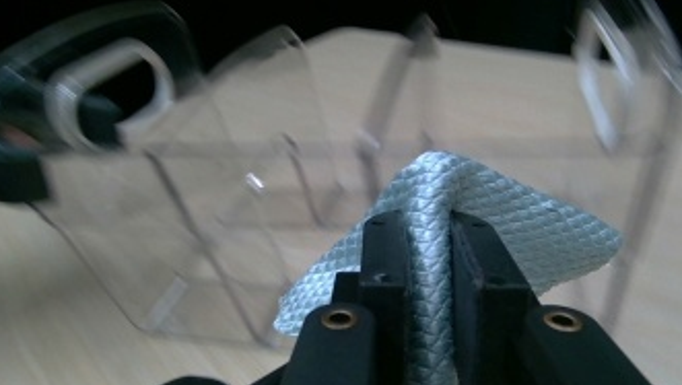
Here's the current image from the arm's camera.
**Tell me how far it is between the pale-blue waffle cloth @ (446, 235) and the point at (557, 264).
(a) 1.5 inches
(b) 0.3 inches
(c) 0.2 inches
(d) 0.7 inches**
a

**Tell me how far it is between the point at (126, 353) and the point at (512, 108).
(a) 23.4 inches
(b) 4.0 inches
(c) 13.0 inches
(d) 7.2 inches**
c

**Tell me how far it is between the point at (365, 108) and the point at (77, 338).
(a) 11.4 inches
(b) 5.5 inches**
a

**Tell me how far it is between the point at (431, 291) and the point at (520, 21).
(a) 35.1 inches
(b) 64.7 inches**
b

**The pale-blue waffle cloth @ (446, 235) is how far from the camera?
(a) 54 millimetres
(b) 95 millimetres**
b

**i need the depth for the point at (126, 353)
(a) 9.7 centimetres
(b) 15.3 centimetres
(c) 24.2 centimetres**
c

